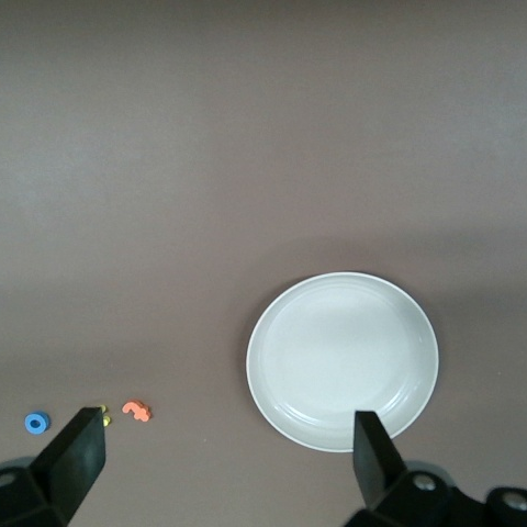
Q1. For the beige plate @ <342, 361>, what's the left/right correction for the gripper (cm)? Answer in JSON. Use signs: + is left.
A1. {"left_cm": -10.2}

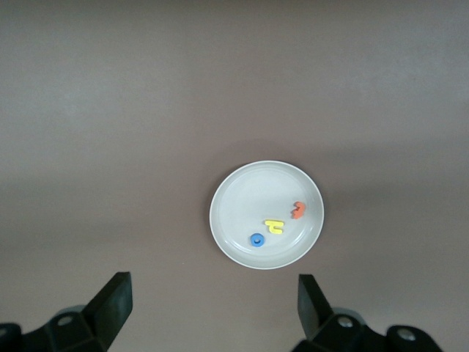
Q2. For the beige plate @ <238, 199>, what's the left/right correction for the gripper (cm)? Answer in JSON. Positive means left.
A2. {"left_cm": -1.8}

